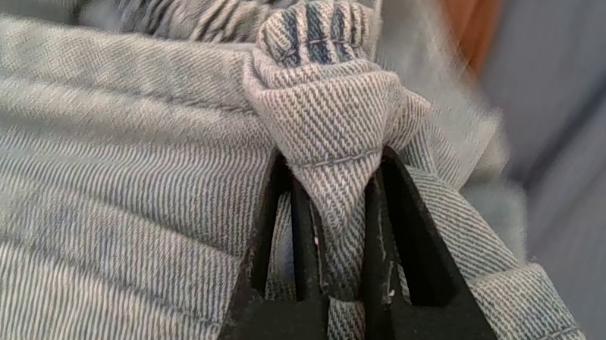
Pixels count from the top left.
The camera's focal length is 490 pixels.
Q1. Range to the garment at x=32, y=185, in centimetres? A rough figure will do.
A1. Maybe 13 centimeters.

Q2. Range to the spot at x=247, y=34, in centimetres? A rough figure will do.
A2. Maybe 14 centimeters.

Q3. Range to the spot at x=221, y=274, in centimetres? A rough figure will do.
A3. Maybe 11 centimeters.

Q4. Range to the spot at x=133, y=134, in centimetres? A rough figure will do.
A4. Maybe 13 centimeters.

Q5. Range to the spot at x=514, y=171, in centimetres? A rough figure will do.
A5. Maybe 21 centimeters.

